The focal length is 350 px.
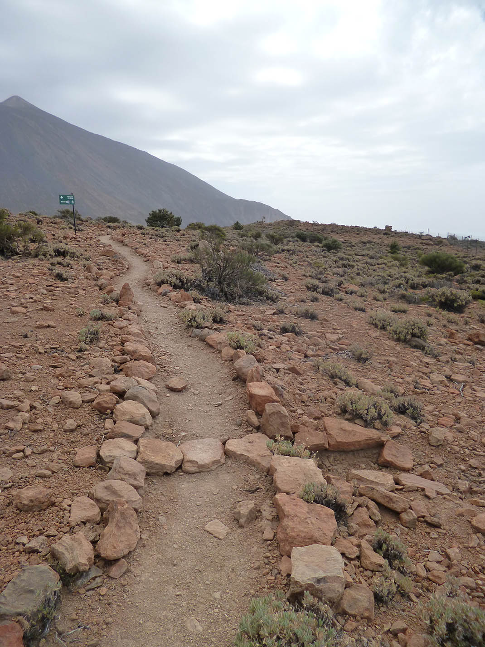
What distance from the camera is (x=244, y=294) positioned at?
11.5m

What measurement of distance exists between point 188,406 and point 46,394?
188 centimetres

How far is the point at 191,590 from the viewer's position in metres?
2.67

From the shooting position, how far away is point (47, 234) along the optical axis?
16.7 metres

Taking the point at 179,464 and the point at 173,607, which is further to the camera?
the point at 179,464

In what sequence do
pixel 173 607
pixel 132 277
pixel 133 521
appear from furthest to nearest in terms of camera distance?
1. pixel 132 277
2. pixel 133 521
3. pixel 173 607

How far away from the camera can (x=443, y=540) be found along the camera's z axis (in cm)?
317

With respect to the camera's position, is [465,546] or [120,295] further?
[120,295]

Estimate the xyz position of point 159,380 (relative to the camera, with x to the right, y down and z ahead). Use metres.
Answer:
(-1.34, 0.93, 5.68)

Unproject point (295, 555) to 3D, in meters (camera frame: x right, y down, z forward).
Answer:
(0.41, 1.80, 2.71)

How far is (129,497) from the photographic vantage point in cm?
322

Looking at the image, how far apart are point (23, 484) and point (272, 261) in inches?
707

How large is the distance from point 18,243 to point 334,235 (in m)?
36.7

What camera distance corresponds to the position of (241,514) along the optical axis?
10.8 ft

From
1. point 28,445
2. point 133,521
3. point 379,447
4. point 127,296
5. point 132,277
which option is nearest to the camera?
point 133,521

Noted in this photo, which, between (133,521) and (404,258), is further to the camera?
(404,258)

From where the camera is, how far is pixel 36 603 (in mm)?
2219

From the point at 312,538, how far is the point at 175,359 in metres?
4.22

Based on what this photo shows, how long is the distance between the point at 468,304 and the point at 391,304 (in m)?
3.17

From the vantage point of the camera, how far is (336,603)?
2.47m

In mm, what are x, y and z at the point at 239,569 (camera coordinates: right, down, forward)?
(-28, 2012, 2861)

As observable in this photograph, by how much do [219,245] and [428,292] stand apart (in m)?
9.00

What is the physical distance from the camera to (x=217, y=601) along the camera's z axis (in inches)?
102
